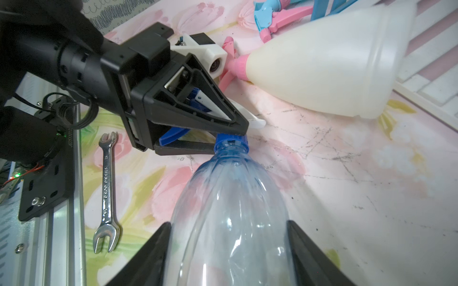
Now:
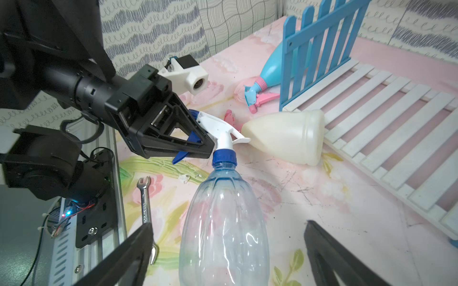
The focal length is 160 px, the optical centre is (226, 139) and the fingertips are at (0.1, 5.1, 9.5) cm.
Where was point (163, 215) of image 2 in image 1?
[130, 185]
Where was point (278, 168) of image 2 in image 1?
[303, 123]
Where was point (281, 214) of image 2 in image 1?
[304, 193]
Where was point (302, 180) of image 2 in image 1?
[342, 142]
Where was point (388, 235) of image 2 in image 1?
out of view
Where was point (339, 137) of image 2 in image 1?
[415, 72]
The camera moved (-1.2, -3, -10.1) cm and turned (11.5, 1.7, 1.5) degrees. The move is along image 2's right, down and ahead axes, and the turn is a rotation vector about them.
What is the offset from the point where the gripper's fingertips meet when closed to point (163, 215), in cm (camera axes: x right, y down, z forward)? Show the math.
In image 1: (130, 185)
Lens distortion: small
Corrected for the turn = (130, 185) rotated by (-11.5, -1.7, -1.5) degrees = (116, 227)
Disparity in x = 116 − 163 = -47 px
Pixels from centre = 116 − 226 = -110 px
Depth = (focal length × move right − pixels from centre × move ahead) / disparity = (160 × (-1.2) − (-110) × (-10.1)) / (-47) = (-192 − 1111) / (-47) = -1303 / (-47) = 27.7 cm
Right of the camera ≈ -11.0 cm
Down from the camera ≈ 12.3 cm
From the fingertips = (right, down, depth) − fingertips = (-11.0, 12.3, 27.7) − (0.1, 5.1, 9.5) = (-11.1, 7.2, 18.2) cm
Between the fingers? no
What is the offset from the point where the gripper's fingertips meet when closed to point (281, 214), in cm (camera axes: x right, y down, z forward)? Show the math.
In image 1: (304, 193)
Lens distortion: small
Corrected for the turn = (304, 193) rotated by (-11.5, -1.7, -1.5) degrees = (307, 228)
Disparity in x = 307 − 281 = 26 px
Pixels from centre = 307 − 226 = 81 px
Depth = (focal length × move right − pixels from centre × move ahead) / disparity = (160 × (-1.2) − 81 × (-10.1)) / 26 = (-192 − (-818.1)) / 26 = 626.1 / 26 = 24.1 cm
Right of the camera ≈ 8.2 cm
Down from the camera ≈ 10.5 cm
From the fingertips = (right, down, depth) − fingertips = (8.2, 10.5, 24.1) − (0.1, 5.1, 9.5) = (8.1, 5.4, 14.6) cm
Between the fingers? no
